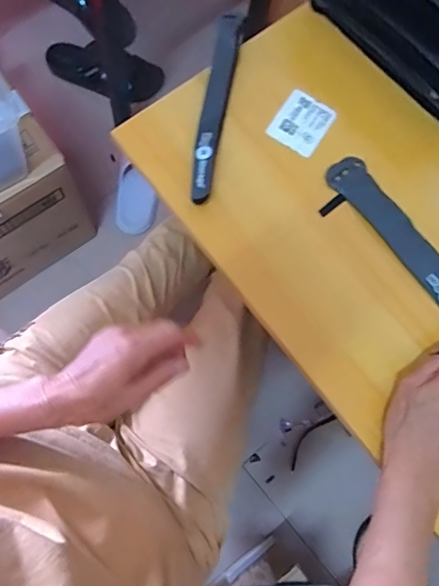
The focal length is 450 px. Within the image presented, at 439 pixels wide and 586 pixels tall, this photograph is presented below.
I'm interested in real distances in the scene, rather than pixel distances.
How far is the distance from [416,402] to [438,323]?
0.092m

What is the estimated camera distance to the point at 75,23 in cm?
100.0

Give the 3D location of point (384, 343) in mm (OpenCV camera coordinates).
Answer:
(150, 48, 420)

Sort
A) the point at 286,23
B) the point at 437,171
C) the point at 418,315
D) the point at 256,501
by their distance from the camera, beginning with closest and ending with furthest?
the point at 418,315 → the point at 286,23 → the point at 437,171 → the point at 256,501

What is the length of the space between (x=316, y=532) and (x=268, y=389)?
275 mm

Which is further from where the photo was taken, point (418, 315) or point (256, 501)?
point (256, 501)

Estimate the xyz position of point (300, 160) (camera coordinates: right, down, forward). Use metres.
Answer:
(0.076, -0.125, 0.441)

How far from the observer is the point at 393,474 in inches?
13.66

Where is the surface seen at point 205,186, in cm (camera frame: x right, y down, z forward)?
(-1.3, -9.3, 39.9)

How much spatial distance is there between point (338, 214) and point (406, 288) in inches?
3.67

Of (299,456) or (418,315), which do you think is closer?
(418,315)

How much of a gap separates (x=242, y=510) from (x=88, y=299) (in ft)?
1.784

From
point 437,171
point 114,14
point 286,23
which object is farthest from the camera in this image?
point 114,14

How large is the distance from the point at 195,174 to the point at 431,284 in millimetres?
235

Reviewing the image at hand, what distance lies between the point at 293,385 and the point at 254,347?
39.1cm

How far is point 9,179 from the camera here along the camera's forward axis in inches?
24.21

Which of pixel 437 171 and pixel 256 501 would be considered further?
pixel 256 501

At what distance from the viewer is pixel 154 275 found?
0.575 m

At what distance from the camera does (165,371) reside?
369 millimetres

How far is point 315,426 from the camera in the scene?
2.869 feet

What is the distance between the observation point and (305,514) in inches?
32.84

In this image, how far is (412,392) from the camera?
14.33 inches

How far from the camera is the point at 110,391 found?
34.2cm
